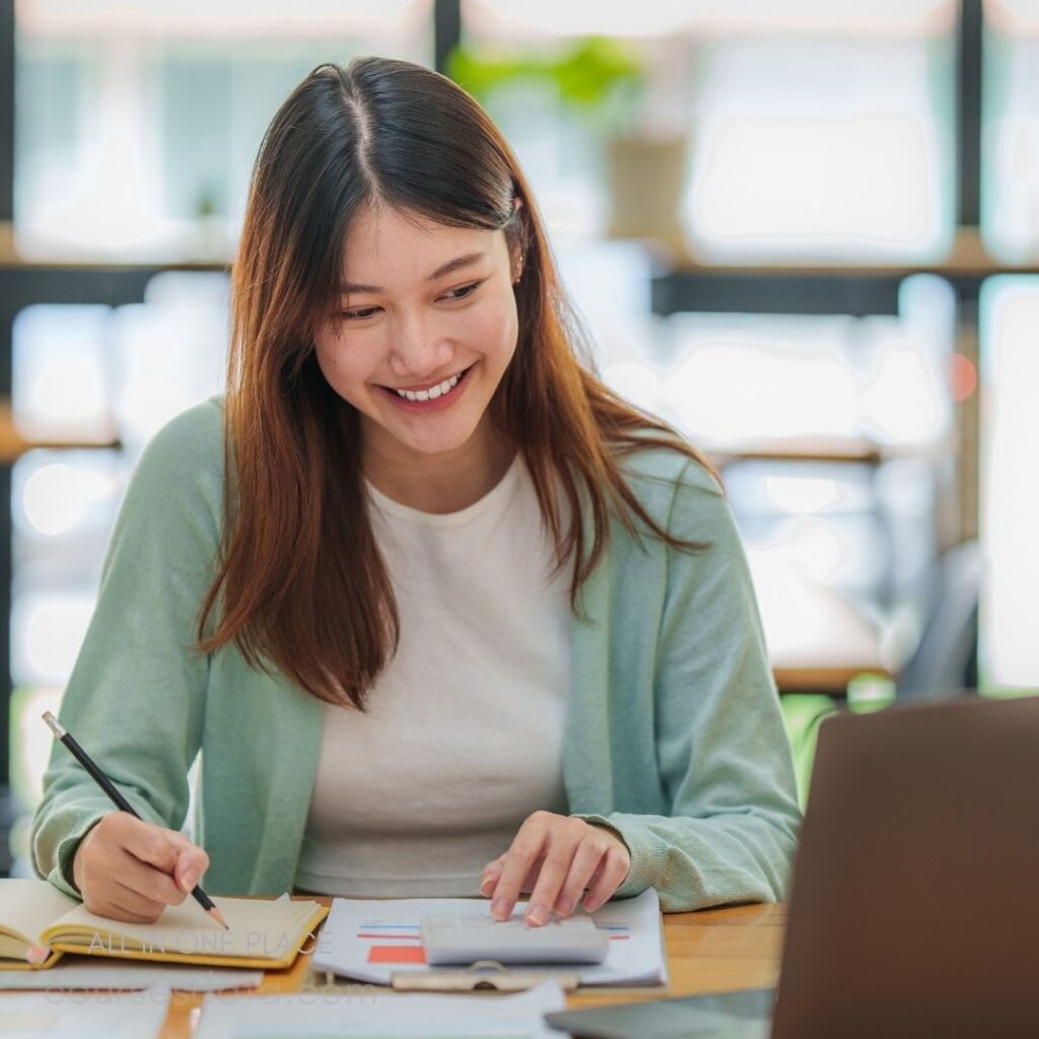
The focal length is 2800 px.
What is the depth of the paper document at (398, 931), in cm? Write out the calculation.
Edges: (317, 938), (663, 938)
Physical size ≈ 21.5 cm
Size in the image = 663 − 317 = 346 px
Distance from the camera = focal length × physical size ÷ size in the image = 2800 × 21.5 ÷ 346 = 174.0 cm
